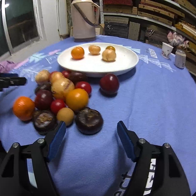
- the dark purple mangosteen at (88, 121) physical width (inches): 1.6
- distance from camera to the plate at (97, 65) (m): 0.265
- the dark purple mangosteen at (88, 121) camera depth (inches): 5.0
